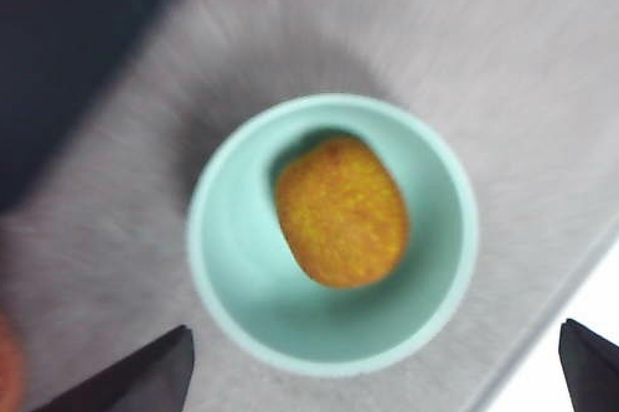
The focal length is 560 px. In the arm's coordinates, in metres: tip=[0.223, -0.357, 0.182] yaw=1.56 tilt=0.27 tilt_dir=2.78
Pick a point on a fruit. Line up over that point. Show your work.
Fruit: pixel (340, 207)
Spot straight below the gripper: (354, 240)
Error right in the picture: about -0.006 m
Error up in the picture: about 0.015 m
Picture right, in the arm's axes = (cos(yaw), sin(yaw)) = (cos(1.56), sin(1.56)) = (0.011, 1.000)
Picture up, in the arm's axes = (-sin(yaw), cos(yaw)) = (-1.000, 0.011)
Move = error right * picture right + error up * picture up = -0.006 * (0.011, 1.000) + 0.015 * (-1.000, 0.011) = (-0.015, -0.006) m
Goal = tip + move = (0.223, -0.357) + (-0.015, -0.006) = (0.208, -0.363) m
Distance to move = sqrt((-0.015)^2 + (-0.006)^2) = 0.016 m
Lined up before the move (within 0.02 m)? 0.016 < 0.02, so yes
